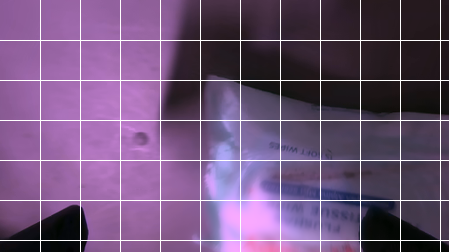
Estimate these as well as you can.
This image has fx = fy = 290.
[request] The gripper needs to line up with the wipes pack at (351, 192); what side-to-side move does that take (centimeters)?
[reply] right 4.7
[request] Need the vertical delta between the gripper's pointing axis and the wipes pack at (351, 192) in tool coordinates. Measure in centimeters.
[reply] up 0.6
